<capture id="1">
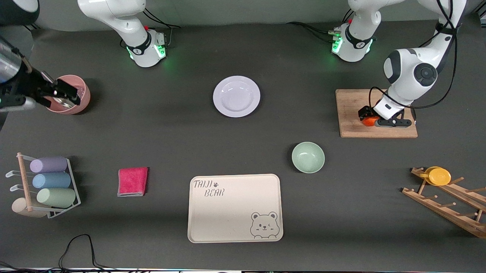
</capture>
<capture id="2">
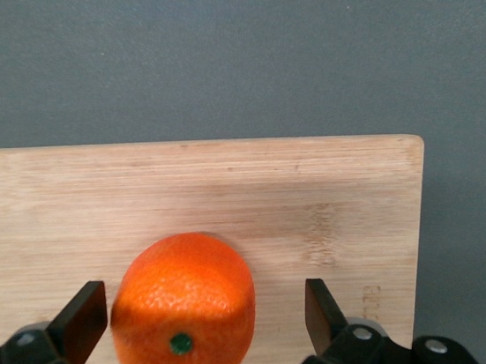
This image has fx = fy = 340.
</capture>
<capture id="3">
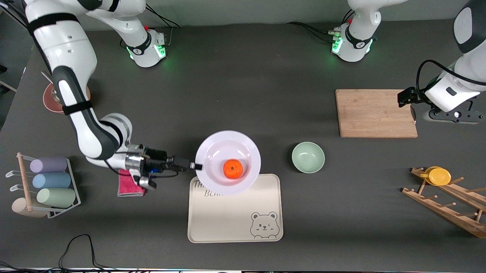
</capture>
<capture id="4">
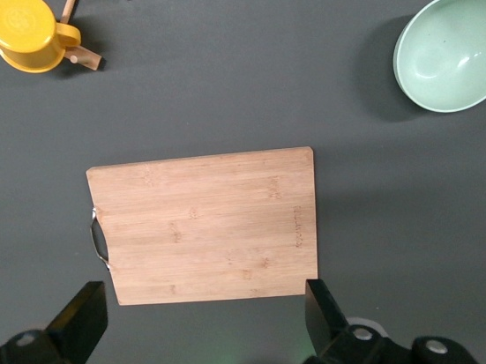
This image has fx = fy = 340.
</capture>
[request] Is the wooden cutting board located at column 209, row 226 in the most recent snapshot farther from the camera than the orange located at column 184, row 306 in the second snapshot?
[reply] yep
